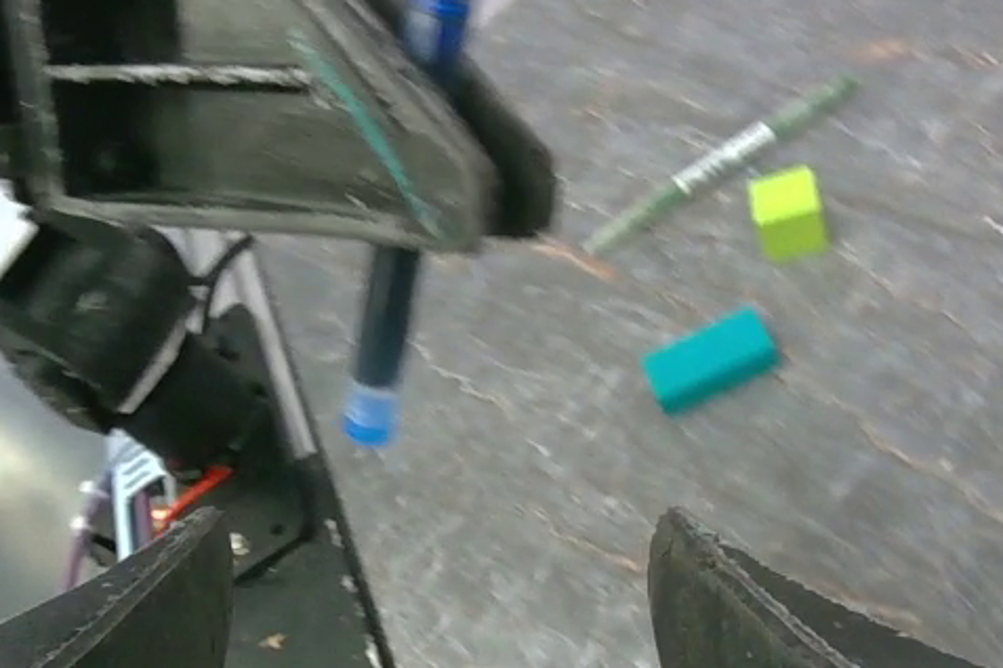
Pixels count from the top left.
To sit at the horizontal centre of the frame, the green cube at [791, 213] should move left.
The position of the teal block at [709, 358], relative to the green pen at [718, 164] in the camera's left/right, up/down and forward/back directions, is 23 mm to the left, 96 mm down and 66 mm back.
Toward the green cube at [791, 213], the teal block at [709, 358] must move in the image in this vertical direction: up.
